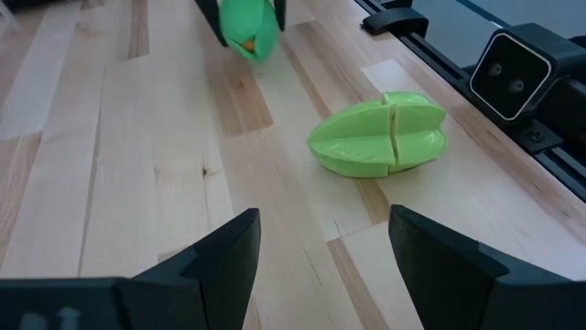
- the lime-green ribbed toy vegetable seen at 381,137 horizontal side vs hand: right
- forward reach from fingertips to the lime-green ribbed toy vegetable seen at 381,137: 0.067 m
